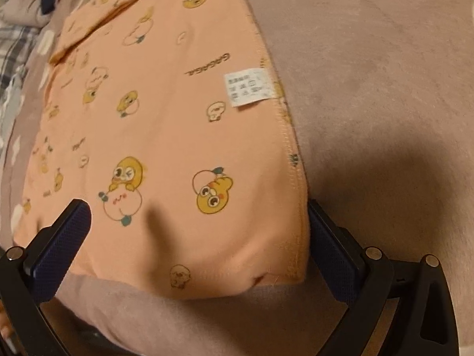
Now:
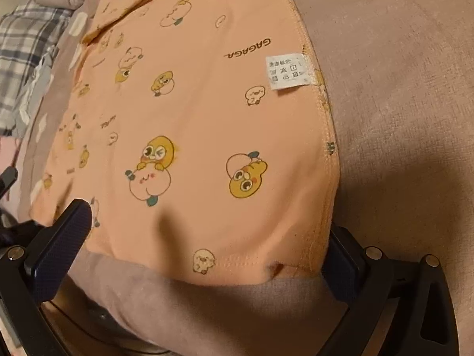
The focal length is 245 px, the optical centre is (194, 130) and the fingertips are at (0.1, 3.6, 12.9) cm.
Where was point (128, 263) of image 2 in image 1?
[110, 282]
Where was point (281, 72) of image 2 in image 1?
[240, 88]
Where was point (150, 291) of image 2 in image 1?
[134, 307]
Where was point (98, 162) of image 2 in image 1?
[71, 185]
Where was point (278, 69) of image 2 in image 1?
[237, 85]
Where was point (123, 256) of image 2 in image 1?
[105, 275]
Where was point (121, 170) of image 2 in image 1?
[95, 191]
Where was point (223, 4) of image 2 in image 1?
[183, 19]
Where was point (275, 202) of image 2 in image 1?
[244, 215]
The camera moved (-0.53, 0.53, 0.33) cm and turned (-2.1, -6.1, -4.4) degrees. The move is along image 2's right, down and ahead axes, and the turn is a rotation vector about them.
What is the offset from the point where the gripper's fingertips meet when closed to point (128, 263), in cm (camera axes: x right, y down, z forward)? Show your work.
Same point in image 1: (110, 282)
Lens distortion: too large to triangulate
Estimated depth ≈ 14.0 cm
Right of the camera ≈ -4.3 cm
Down from the camera ≈ 8.7 cm
From the fingertips = (right, down, depth) − fingertips = (-4.3, 8.7, 14.0) − (0.1, 3.6, 12.9) = (-4.4, 5.1, 1.1) cm
Between the fingers? no
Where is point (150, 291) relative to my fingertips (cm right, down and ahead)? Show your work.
Same point in image 1: (134, 307)
Lens distortion: too large to triangulate
Estimated depth ≈ 12.2 cm
Right of the camera ≈ -2.6 cm
Down from the camera ≈ 9.6 cm
From the fingertips = (right, down, depth) − fingertips = (-2.6, 9.6, 12.2) − (0.1, 3.6, 12.9) = (-2.7, 6.0, -0.7) cm
Between the fingers? no
